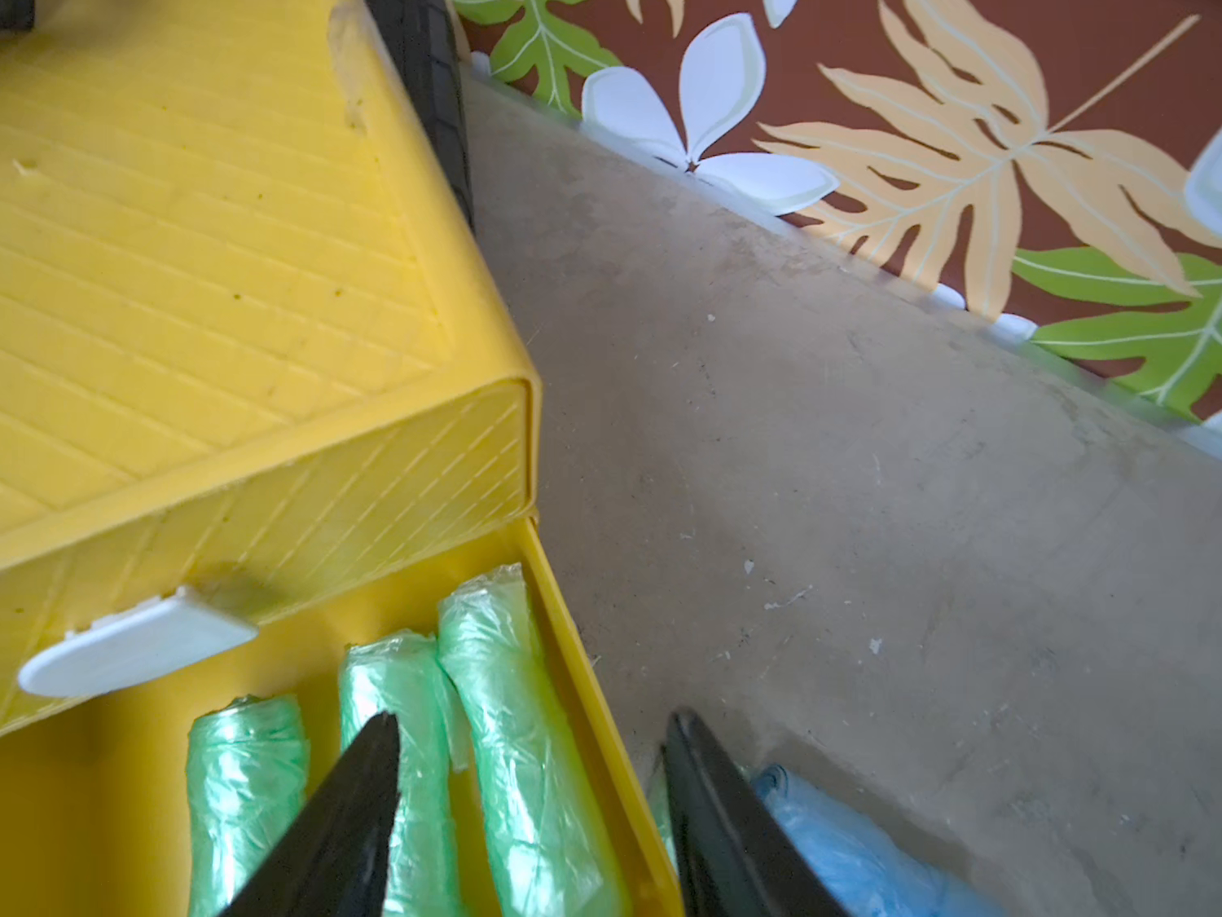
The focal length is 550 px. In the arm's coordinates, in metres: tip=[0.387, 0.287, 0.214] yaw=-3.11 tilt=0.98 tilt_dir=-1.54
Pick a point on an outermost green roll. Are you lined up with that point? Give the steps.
Outermost green roll: at (517, 706)
Going straight down, the gripper lands at: (532, 754)
Gap right in the image ≈ -0.005 m
Gap up in the image ≈ 0.012 m
Image right, in the arm's axes = (cos(yaw), sin(yaw)) = (cos(-3.11), sin(-3.11)) = (-1.000, -0.032)
Image up, in the arm's axes = (-sin(yaw), cos(yaw)) = (0.032, -1.000)
Move = gap right * image right + gap up * image up = -0.005 * (-1.000, -0.032) + 0.012 * (0.032, -1.000) = (0.005, -0.012) m
Target = tip + move = (0.387, 0.287) + (0.005, -0.012) = (0.392, 0.275) m
Distance to move = sqrt(0.005^2 + (-0.012)^2) = 0.013 m
Lined up (within 0.02 m)? 0.013 < 0.02, so yes
